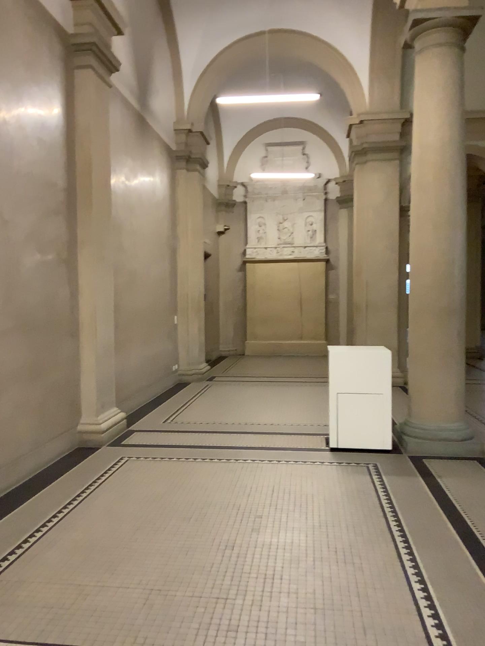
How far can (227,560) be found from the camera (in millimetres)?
3066

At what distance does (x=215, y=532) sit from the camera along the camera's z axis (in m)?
3.43

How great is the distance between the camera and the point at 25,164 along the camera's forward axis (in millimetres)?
4551

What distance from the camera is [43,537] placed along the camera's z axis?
133 inches

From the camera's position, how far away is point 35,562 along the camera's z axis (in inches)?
121

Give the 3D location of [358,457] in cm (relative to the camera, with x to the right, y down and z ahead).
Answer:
(108, 127, 500)

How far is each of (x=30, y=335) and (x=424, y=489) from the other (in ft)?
11.4

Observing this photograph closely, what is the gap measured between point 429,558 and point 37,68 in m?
4.86

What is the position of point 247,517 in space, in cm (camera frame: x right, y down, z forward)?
(3, 135, 367)

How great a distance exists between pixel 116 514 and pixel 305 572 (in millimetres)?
1457

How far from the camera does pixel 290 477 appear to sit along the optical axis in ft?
14.7

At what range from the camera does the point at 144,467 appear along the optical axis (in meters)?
4.76

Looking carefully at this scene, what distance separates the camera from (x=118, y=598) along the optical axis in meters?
2.70

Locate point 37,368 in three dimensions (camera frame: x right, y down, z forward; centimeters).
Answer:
(-183, 42, 475)

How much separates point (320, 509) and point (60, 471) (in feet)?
7.54

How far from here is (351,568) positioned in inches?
117
